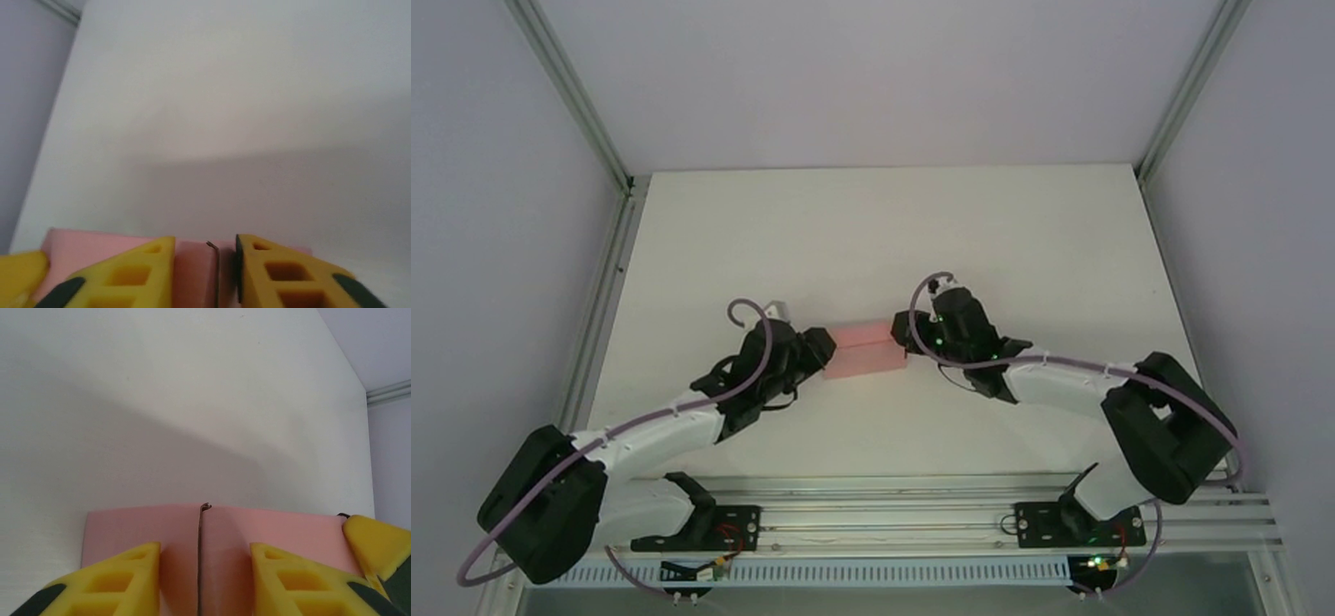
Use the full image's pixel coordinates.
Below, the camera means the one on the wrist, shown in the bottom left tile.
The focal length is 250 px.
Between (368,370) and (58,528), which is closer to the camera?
(58,528)

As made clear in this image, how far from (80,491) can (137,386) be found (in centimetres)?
8.9

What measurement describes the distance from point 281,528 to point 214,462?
0.128m

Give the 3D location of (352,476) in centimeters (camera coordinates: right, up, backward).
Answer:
(32.2, -3.1, -53.8)

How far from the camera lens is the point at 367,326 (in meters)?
0.539

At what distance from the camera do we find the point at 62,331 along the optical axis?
0.521ft

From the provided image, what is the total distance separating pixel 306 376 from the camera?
429 mm

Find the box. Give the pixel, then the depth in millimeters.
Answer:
[122,526], 125 millimeters

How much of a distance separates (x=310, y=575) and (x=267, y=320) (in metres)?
0.375

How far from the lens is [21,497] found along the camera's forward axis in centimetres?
13.3

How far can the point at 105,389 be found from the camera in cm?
17.4

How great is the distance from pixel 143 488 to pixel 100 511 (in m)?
0.041

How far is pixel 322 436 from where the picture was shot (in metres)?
0.443

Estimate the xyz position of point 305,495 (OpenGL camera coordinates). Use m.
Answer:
(0.150, -0.049, -0.368)

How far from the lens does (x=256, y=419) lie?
304 millimetres

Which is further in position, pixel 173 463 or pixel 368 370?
pixel 368 370

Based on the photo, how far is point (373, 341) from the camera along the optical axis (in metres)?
0.575

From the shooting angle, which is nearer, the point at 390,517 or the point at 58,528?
the point at 58,528
